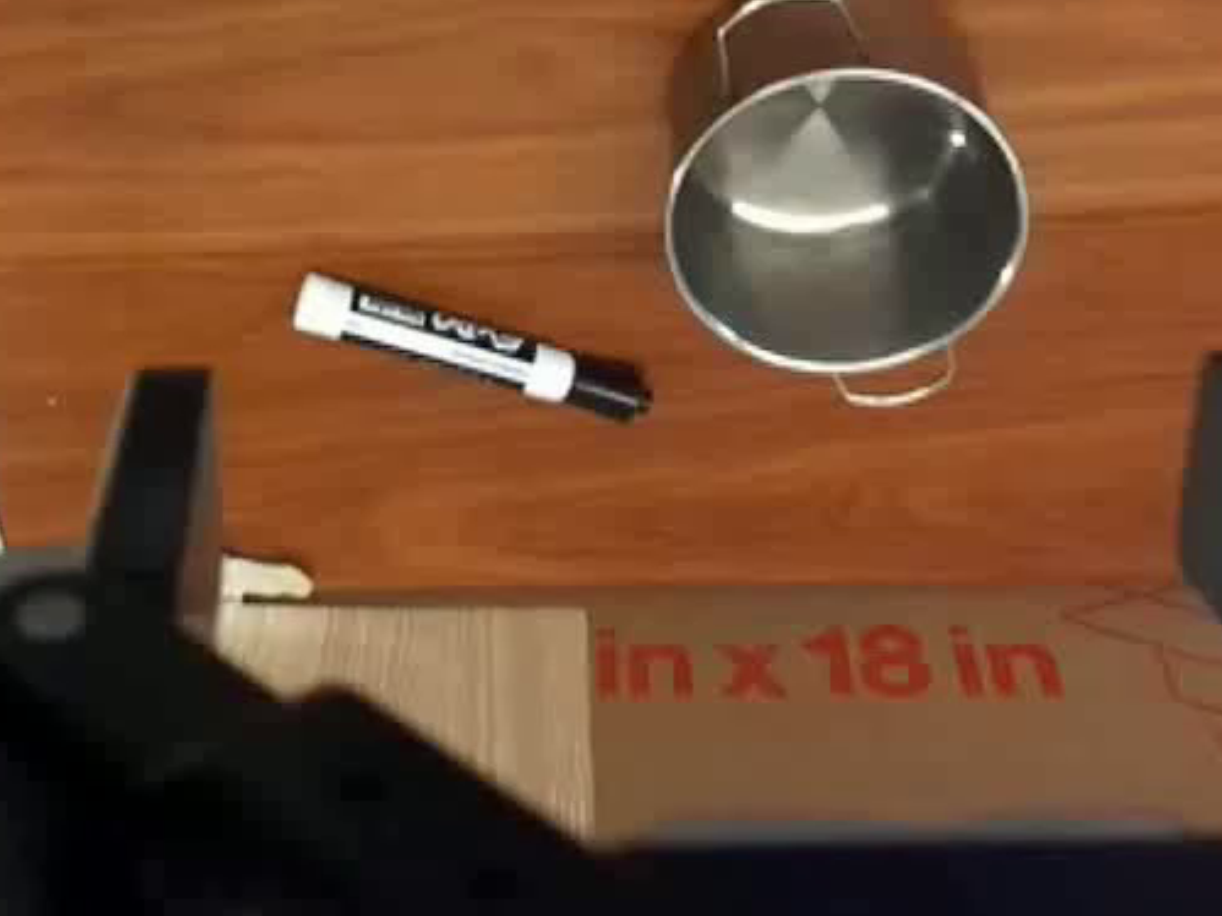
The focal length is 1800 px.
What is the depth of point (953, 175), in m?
0.529
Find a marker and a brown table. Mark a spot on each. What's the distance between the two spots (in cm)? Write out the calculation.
Marker: pixel (471, 344), depth ~ 59.0 cm
Brown table: pixel (204, 45), depth ~ 55.1 cm
Difference across the image ~ 12.6 cm
Depth difference = 59.0 - 55.1 = 3.9 cm
Total distance = sqrt(difference across the image**2 + depth difference**2) = sqrt(12.6**2 + 3.9**2) = 13.2 cm
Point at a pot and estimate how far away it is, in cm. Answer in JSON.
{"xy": [848, 224], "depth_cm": 55.4}
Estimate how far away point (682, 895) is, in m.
0.081
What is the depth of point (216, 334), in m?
0.617
